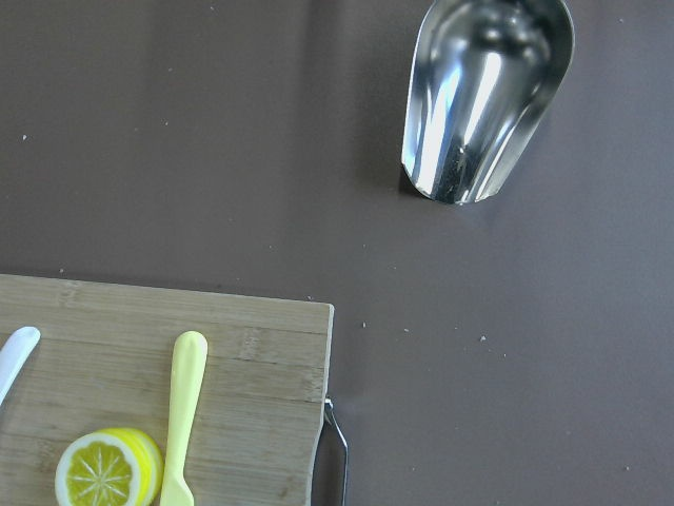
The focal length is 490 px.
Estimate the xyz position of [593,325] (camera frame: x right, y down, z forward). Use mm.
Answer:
(169, 49, 323)

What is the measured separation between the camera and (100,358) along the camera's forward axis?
1.092 ft

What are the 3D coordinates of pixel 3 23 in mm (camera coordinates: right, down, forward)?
(-267, -181, 385)

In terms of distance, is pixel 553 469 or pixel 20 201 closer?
pixel 553 469

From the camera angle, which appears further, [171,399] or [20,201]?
[20,201]

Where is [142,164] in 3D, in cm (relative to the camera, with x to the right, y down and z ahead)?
(-14.6, -6.4, 36.2)

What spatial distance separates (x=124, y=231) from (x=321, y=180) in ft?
0.49

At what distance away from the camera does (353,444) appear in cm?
32.8

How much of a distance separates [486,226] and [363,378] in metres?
0.13

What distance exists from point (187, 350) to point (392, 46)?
257 mm

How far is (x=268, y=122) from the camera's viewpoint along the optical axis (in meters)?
0.36

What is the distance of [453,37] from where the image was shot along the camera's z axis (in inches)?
12.70

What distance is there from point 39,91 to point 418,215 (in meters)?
0.31

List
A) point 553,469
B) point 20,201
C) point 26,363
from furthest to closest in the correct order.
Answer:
point 20,201 > point 26,363 > point 553,469

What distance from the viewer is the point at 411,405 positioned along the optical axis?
12.89 inches

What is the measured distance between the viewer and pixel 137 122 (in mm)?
366

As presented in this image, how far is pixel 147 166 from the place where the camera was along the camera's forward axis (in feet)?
1.19

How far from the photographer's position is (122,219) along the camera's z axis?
35.9 cm

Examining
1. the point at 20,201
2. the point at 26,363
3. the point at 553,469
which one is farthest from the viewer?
the point at 20,201

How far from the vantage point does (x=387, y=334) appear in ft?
1.09

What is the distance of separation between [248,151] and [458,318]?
192 mm

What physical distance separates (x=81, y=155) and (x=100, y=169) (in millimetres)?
19

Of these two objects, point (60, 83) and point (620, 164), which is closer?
point (620, 164)
